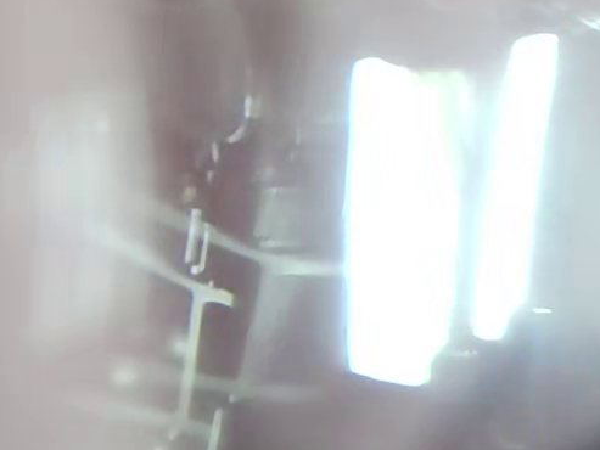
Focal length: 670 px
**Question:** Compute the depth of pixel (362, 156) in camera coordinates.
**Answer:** Approximately 11.2 cm.

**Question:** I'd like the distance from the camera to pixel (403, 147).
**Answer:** Approximately 11.1 cm.

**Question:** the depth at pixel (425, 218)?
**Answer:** Approximately 11.1 cm.

